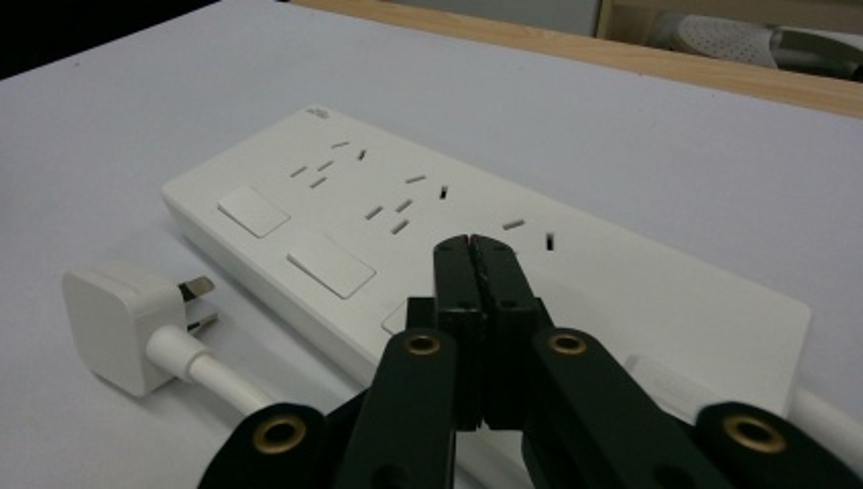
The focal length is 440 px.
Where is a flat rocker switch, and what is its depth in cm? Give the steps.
Position in the image: (330, 263)
Endpoints: (318, 280), (341, 248)
Span in pixels = sqrt((341 - 318)^2 + (280 - 248)^2) = 39 px
Actual span ≈ 1.3 cm
Depth = focal length * actual span / span in pixels = 440 * 1.3 / 39 = 14.7 cm
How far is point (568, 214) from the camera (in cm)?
14.9
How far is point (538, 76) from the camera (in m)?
0.277
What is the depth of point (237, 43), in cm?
35.8
